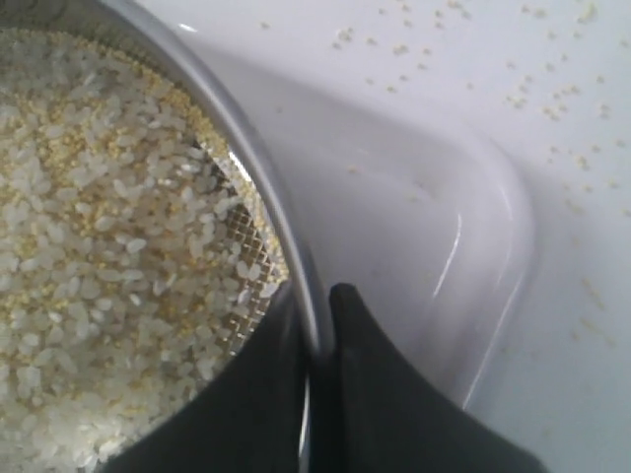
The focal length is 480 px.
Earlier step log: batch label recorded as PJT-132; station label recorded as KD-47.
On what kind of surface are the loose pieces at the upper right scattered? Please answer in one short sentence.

They are scattered on a smooth white surface.

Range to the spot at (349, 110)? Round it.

14 centimeters.

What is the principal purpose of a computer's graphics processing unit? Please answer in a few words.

Rendering images and parallel computation

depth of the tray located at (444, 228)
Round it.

13 centimeters.

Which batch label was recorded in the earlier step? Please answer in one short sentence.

The recorded batch label was PJT-132.

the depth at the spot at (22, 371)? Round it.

13 centimeters.

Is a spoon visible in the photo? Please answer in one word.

No

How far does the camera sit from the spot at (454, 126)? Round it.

13 centimeters.

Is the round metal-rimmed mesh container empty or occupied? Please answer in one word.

Occupied

